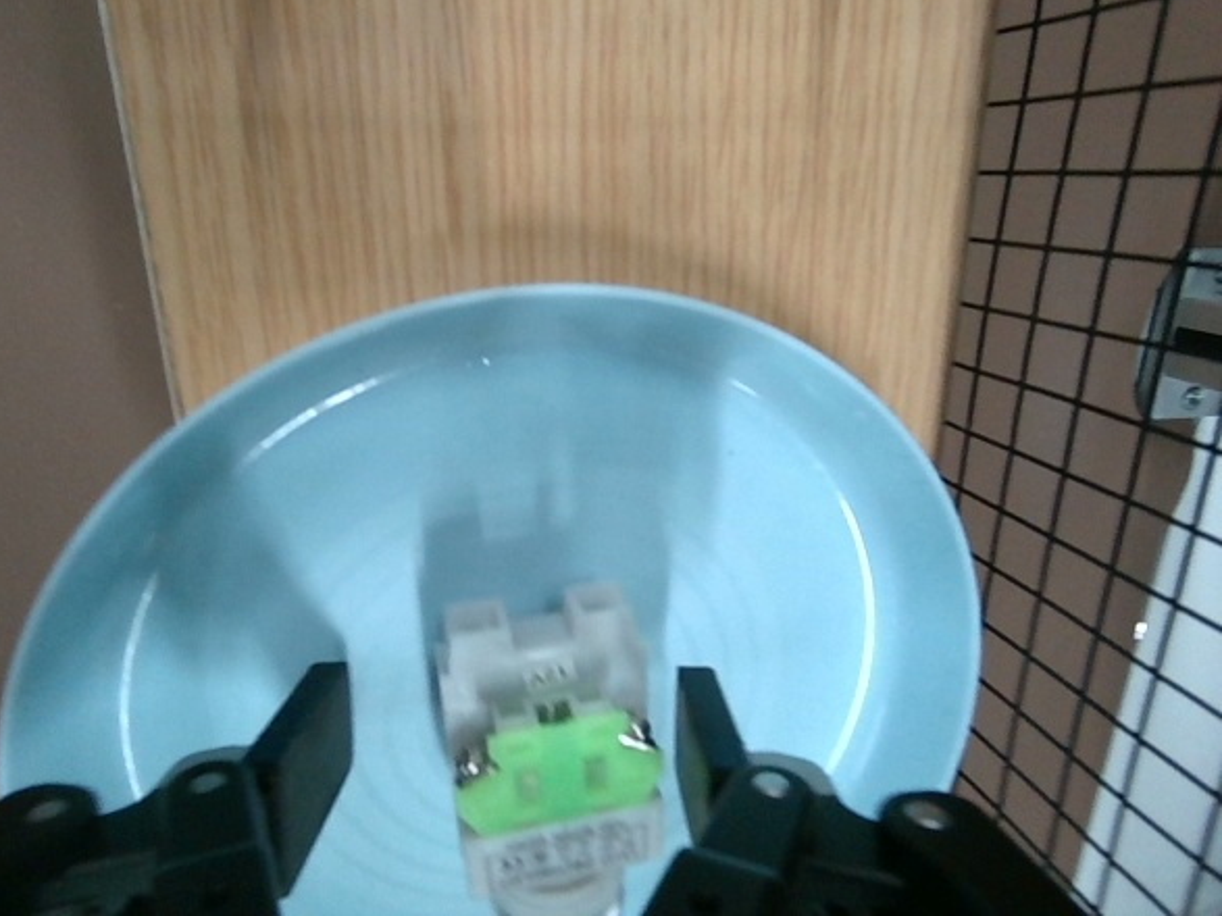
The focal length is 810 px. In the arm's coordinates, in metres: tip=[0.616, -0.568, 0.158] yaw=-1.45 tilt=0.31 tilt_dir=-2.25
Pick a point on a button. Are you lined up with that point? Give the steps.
Button: pixel (544, 752)
Going straight down, the gripper lands at: (511, 730)
Offset right in the picture ≈ 0.003 m
Offset up in the picture ≈ 0.009 m (measured parallel to the ground, though from here the point appears below the landing spot)
Picture right, in the arm's axes = (cos(yaw), sin(yaw)) = (cos(-1.45), sin(-1.45)) = (0.121, -0.993)
Picture up, in the arm's axes = (-sin(yaw), cos(yaw)) = (0.993, 0.121)
Move = offset right × picture right + offset up × picture up = 0.003 × (0.121, -0.993) + 0.009 × (0.993, 0.121) = (0.009, -0.002) m
New position = tip + move = (0.616, -0.568) + (0.009, -0.002) = (0.625, -0.570) m
Distance to move = √(0.009² + (-0.002)²) = 0.009 m
Lined up (within 0.02 m)? 0.009 < 0.02, so yes
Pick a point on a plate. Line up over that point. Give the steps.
Plate: pixel (827, 542)
Going straight down, the gripper lands at: (511, 730)
Offset right in the picture ≈ 0.068 m
Offset up in the picture ≈ 0.034 m
Picture right, in the arm's axes = (cos(yaw), sin(yaw)) = (cos(-1.45), sin(-1.45)) = (0.121, -0.993)
Picture up, in the arm's axes = (-sin(yaw), cos(yaw)) = (0.993, 0.121)
Move = offset right × picture right + offset up × picture up = 0.068 × (0.121, -0.993) + 0.034 × (0.993, 0.121) = (0.042, -0.063) m
New position = tip + move = (0.616, -0.568) + (0.042, -0.063) = (0.658, -0.631) m
Distance to move = √(0.042² + (-0.063)²) = 0.076 m
Lined up to begin with (within 0.02 m)? 0.076 ≥ 0.02, so no
